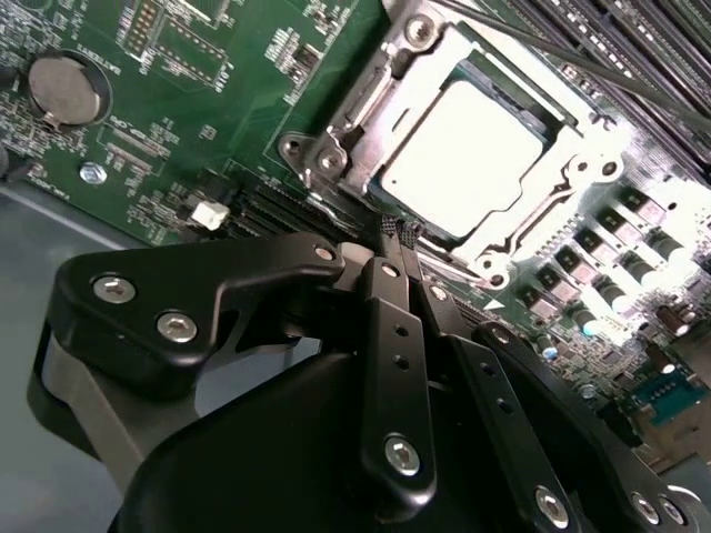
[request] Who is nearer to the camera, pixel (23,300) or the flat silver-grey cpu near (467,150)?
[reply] the flat silver-grey cpu near (467,150)
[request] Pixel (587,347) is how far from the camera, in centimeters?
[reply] about 19.6 cm
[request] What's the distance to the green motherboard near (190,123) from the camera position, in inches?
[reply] about 5.6 in
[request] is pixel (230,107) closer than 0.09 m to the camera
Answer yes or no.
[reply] no
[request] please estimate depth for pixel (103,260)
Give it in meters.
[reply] about 0.078 m
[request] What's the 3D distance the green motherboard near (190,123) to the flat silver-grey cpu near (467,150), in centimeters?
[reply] about 9.0 cm
